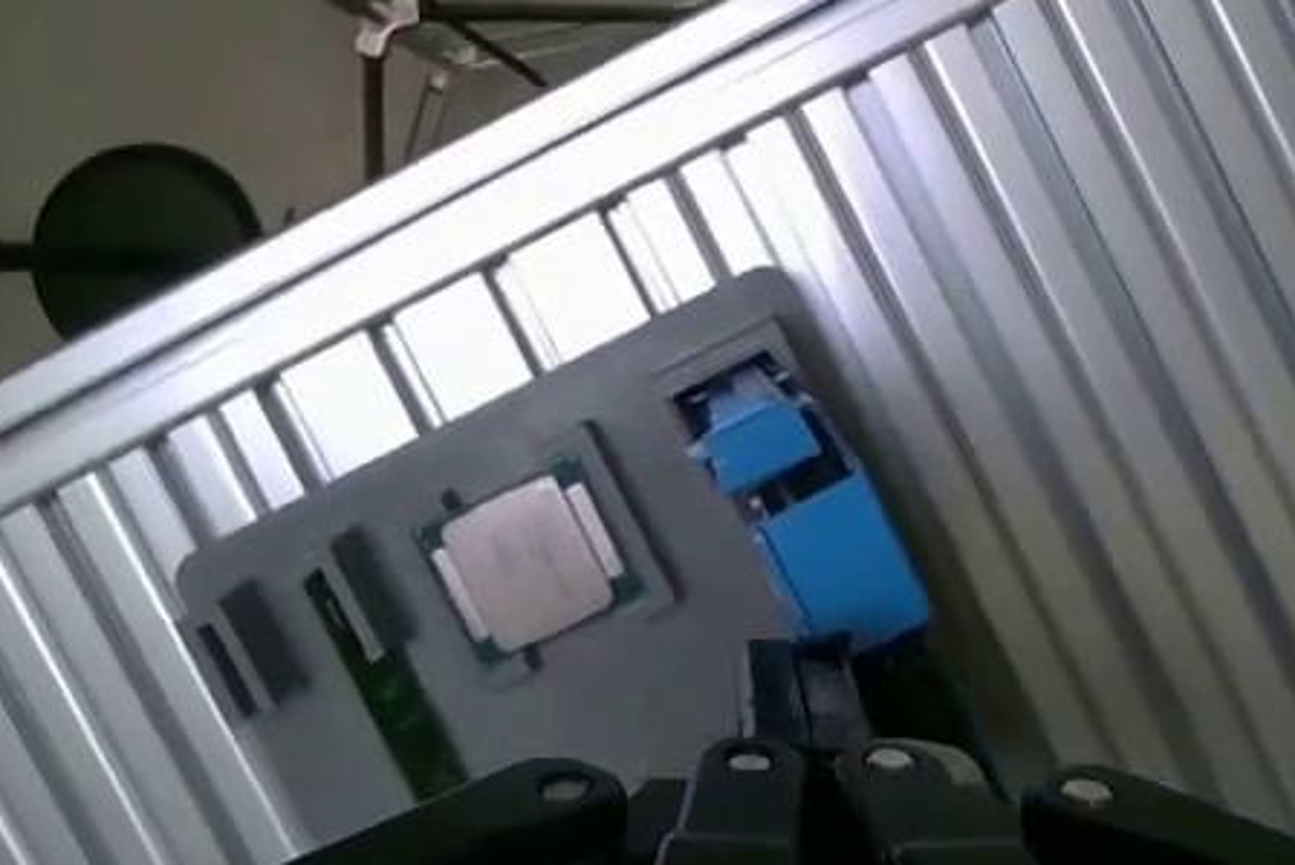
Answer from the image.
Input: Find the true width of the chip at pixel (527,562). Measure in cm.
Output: 4.8 cm
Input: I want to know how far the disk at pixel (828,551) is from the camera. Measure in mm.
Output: 185 mm
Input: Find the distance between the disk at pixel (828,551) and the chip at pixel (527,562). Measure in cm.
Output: 15.6 cm
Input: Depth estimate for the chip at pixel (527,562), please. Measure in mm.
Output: 322 mm
